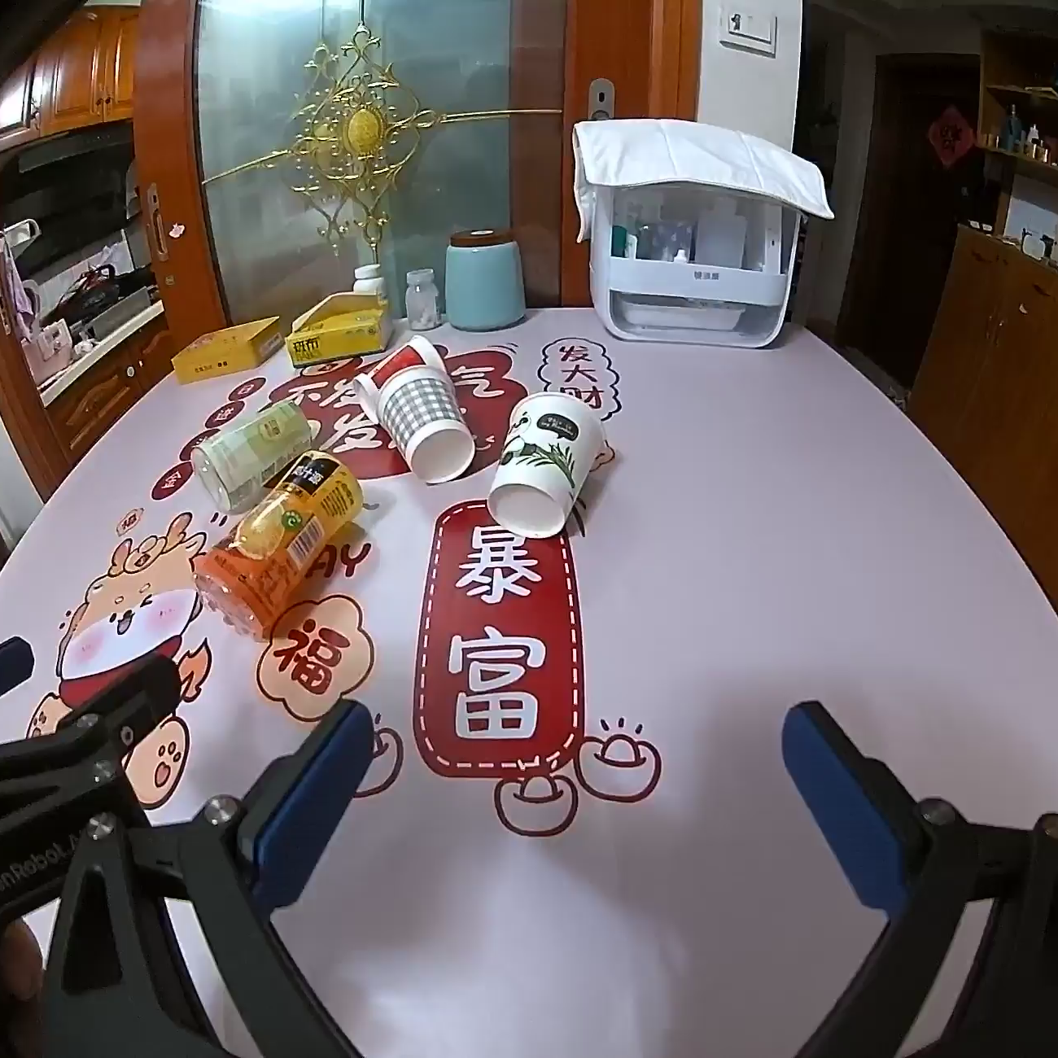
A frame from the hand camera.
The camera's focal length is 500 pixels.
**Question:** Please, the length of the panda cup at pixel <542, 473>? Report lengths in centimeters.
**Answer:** It comes to about 10.4 centimeters.

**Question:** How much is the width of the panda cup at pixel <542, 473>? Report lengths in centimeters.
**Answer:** Just about 6.1 centimeters.

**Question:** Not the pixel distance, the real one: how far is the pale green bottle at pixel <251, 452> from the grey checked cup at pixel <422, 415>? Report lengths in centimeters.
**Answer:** Roughly 15.7 centimeters in a straight line.

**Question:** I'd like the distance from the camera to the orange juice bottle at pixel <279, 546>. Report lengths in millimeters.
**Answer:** 264 millimeters or so.

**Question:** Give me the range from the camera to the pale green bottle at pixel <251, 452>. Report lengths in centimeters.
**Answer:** Depth: 34.3 centimeters.

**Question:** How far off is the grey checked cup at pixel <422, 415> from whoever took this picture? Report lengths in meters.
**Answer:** It's about 0.353 meters away.

